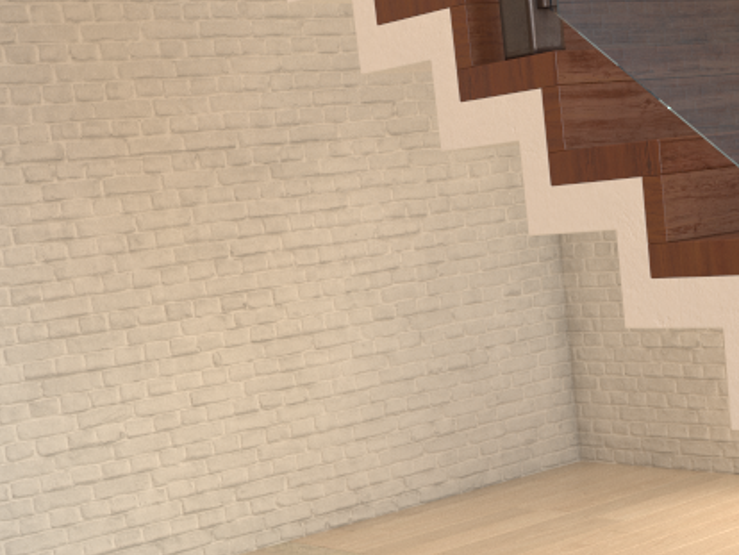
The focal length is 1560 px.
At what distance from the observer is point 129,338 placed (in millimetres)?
6439

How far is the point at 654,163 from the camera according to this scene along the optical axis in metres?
2.92

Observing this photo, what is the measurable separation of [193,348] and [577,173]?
3740 millimetres

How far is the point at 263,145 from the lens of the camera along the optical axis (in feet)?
22.5

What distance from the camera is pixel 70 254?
20.7ft

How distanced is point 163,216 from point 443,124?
332 cm

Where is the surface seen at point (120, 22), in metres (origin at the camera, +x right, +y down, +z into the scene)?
(-0.97, -0.98, 6.48)

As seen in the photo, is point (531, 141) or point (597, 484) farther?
point (597, 484)

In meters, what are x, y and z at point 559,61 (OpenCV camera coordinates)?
(0.37, -0.41, 3.10)

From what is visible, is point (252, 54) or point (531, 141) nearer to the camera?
point (531, 141)

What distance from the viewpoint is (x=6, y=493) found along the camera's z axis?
240 inches

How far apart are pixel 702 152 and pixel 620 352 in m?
4.70

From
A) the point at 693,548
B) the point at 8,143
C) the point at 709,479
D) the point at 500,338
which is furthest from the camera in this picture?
the point at 500,338

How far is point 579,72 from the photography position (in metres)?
3.13

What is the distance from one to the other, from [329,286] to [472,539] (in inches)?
53.2

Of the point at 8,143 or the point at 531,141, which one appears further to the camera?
the point at 8,143

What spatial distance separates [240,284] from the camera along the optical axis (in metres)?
6.76

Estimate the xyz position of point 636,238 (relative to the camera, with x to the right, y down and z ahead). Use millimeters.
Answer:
(509, -74, 2974)

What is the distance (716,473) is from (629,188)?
14.6 feet

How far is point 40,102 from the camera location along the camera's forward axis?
6266 mm

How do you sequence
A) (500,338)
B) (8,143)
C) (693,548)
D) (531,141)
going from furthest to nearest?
(500,338), (8,143), (693,548), (531,141)

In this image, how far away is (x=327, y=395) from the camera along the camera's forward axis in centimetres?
700

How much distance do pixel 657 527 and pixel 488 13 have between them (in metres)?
3.40
